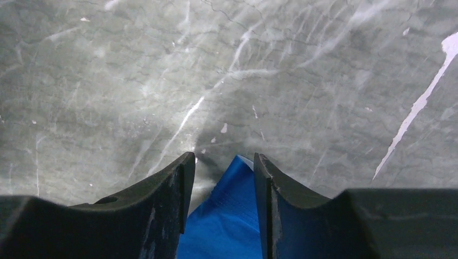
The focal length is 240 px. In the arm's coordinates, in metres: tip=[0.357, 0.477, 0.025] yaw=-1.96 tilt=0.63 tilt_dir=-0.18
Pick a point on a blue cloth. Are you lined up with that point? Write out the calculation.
Blue cloth: at (221, 237)
Going straight down, the gripper lands at: (226, 153)
Offset right in the picture: about -0.003 m
Offset up in the picture: about -0.063 m
Picture right, in the arm's axes = (cos(yaw), sin(yaw)) = (cos(-1.96), sin(-1.96)) = (-0.379, -0.925)
Picture up, in the arm's axes = (-sin(yaw), cos(yaw)) = (0.925, -0.379)
Move = offset right * picture right + offset up * picture up = -0.003 * (-0.379, -0.925) + (-0.063) * (0.925, -0.379) = (-0.057, 0.027) m
Target = tip + move = (0.357, 0.477) + (-0.057, 0.027) = (0.300, 0.504) m
Length of the move = sqrt((-0.057)^2 + 0.027^2) = 0.063 m
Lined up (within 0.02 m)? 0.063 >= 0.02, so no
